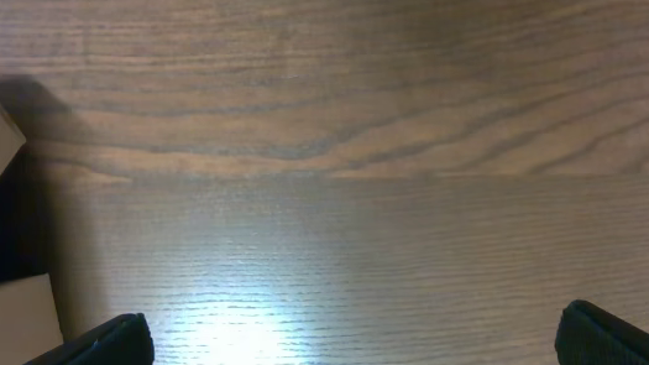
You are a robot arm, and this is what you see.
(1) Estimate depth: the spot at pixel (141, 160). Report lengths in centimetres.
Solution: 29.2 cm
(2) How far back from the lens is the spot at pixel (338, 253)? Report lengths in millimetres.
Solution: 283 mm
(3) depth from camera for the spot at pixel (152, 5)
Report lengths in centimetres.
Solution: 28.9 cm
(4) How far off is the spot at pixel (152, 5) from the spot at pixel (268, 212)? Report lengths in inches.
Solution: 6.5 in
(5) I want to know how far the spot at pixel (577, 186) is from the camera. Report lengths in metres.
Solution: 0.271 m
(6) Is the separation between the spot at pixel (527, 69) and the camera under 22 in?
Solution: Yes
